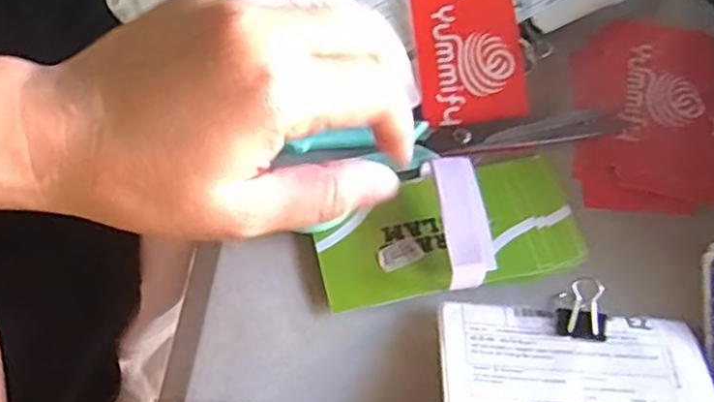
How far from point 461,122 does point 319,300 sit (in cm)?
11.0

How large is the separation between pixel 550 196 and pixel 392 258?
78 mm

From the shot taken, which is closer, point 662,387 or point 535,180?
point 662,387

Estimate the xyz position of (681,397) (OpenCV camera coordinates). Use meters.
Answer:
(0.121, 0.074, 0.254)

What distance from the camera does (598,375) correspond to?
0.839 feet

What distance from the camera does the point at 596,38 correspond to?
0.34m

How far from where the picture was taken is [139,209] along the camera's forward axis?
0.21 metres

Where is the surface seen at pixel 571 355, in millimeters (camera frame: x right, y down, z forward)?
(83, 60, 260)

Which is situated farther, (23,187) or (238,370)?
(238,370)

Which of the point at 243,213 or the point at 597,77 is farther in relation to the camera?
the point at 597,77

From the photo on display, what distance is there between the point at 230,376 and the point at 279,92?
0.12 meters

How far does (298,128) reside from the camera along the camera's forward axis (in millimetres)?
208

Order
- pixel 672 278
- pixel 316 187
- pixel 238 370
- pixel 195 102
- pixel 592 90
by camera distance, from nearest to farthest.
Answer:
pixel 195 102, pixel 316 187, pixel 238 370, pixel 672 278, pixel 592 90

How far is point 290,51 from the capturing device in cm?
20.8

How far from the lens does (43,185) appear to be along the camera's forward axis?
20.4 centimetres

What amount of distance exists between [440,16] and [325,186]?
13.2 centimetres

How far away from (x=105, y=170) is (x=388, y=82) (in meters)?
0.10

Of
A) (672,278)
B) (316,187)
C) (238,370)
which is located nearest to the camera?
(316,187)

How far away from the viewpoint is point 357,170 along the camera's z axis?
9.38 inches

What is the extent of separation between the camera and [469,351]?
0.26 meters

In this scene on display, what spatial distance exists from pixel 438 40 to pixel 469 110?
37mm

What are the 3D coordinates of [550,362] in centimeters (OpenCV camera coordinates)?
(7.4, 6.2, 25.8)

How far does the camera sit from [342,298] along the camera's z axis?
0.883 ft
